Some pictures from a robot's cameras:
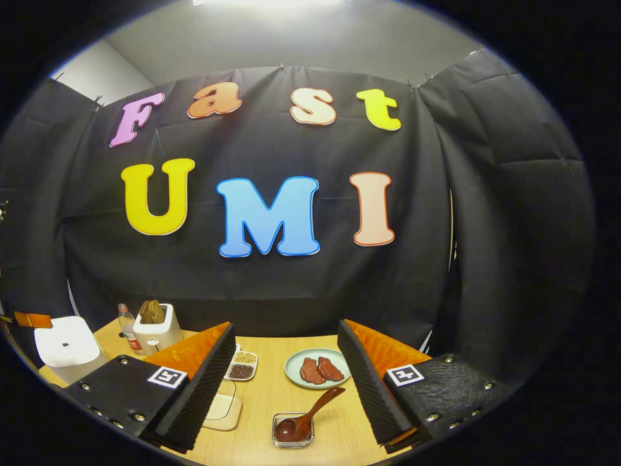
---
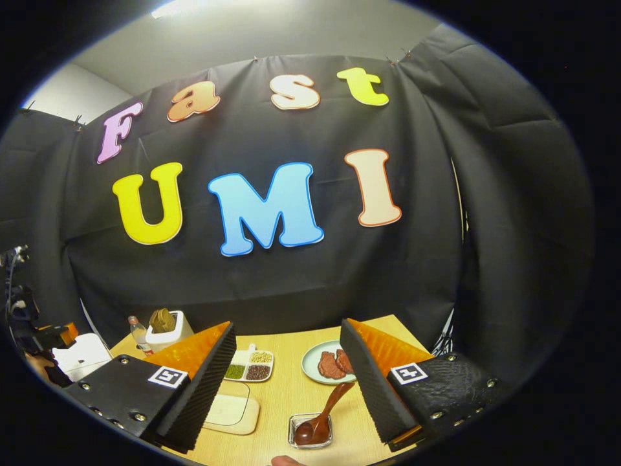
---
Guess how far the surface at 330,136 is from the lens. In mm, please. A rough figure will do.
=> 678
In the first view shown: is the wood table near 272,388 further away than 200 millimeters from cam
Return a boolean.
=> true
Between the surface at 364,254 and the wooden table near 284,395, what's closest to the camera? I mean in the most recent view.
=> wooden table near 284,395
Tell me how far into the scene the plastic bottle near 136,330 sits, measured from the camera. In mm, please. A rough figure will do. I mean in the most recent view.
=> 404
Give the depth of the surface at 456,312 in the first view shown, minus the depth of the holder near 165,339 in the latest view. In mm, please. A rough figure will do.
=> 238
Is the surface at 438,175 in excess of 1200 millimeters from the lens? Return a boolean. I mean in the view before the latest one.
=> false
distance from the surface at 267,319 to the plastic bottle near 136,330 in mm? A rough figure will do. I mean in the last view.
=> 476
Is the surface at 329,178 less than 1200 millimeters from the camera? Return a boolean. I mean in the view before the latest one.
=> true
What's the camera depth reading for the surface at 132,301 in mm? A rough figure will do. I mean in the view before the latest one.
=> 587
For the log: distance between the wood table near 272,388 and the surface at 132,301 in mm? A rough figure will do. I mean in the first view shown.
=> 687
